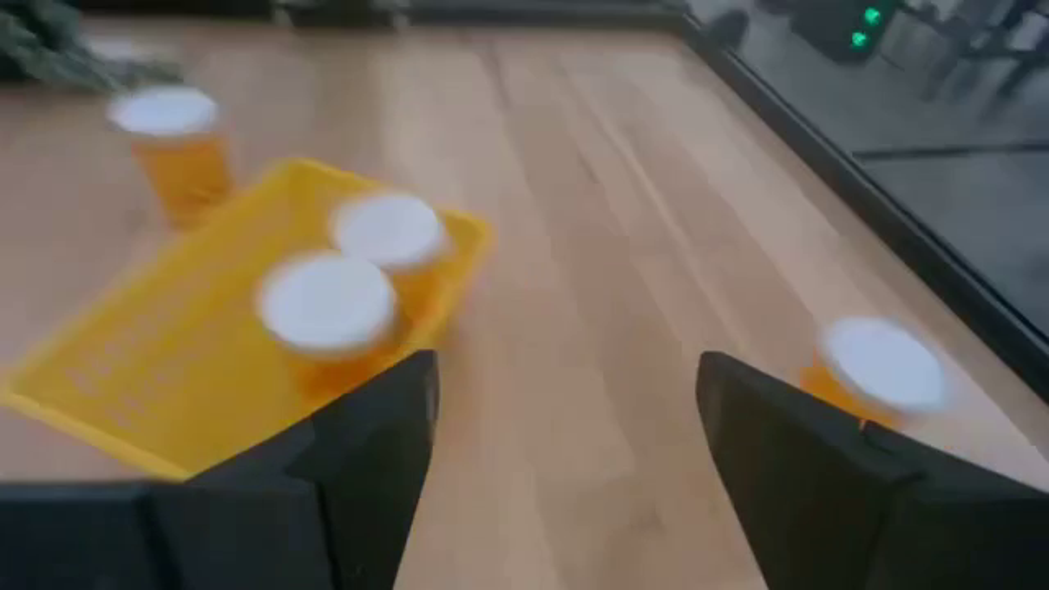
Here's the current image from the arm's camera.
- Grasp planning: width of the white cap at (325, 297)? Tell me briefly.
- The white cap at (325, 297) is roughly 4.6 centimeters across.
